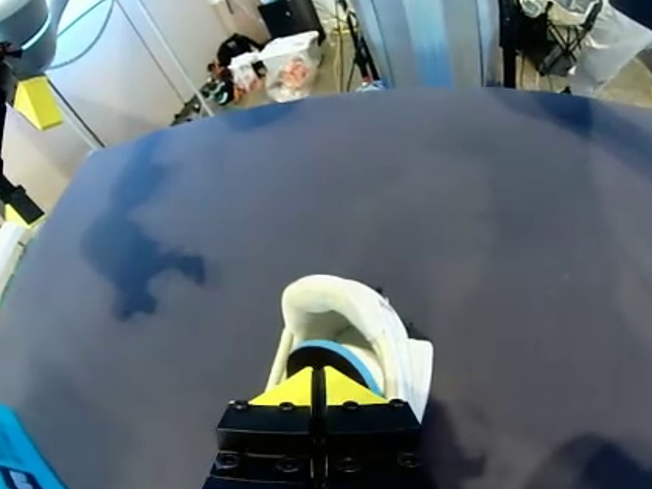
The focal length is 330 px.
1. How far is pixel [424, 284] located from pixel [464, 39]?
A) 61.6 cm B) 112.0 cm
A
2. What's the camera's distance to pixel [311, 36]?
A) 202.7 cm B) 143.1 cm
A
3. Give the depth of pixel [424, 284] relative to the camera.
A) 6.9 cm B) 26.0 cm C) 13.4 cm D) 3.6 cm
B
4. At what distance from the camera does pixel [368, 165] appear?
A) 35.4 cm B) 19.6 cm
A
